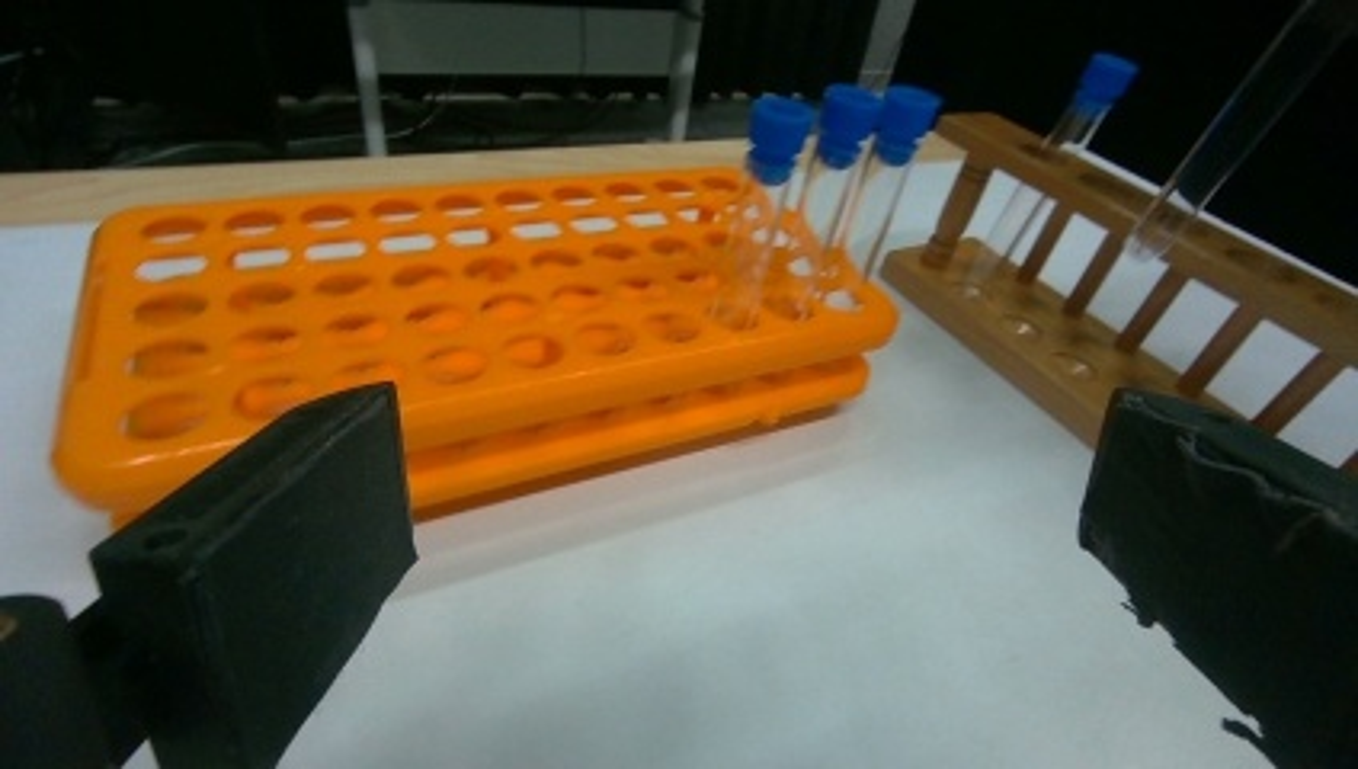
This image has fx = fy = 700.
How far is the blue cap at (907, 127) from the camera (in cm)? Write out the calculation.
True span ≈ 2.2 cm
Edges: (900, 164), (915, 88)
Apparent span = √((915 - 900)² + (164 - 88)²) = 77 px
Distance from the camera = focal length × true span / apparent span = 700 × 2.2 / 77 = 20.0 cm
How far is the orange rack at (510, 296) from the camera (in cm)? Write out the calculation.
True span ≈ 24.0 cm
Edges: (69, 374), (893, 319)
Apparent span = √((893 - 69)² + (374 - 319)²) = 826 px
Distance from the camera = focal length × true span / apparent span = 700 × 24.0 / 826 = 20.3 cm
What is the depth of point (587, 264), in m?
0.240
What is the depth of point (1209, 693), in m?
0.203
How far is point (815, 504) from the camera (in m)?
0.237
